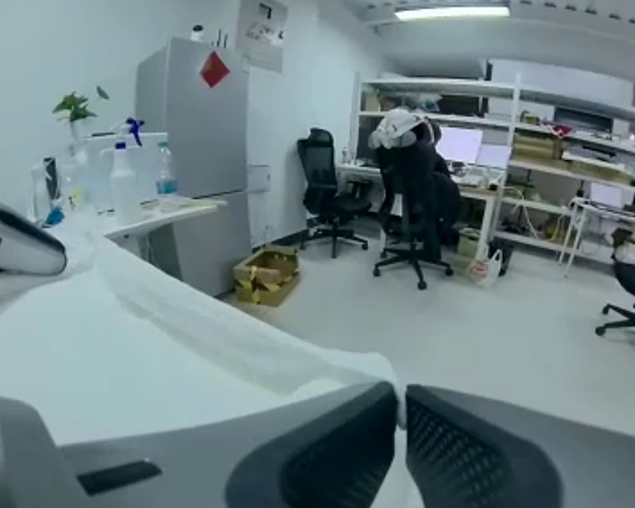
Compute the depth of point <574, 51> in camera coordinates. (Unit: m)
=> About 1.684 metres from the camera.
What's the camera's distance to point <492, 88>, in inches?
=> Point <492, 88> sits about 85.2 inches away.
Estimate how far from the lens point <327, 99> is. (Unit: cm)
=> 277.9 centimetres, roughly.
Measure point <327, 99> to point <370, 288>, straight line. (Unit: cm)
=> It's about 216.7 centimetres.
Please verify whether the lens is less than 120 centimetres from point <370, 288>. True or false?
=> False.
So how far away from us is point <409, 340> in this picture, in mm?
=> I'd estimate 1344 millimetres.
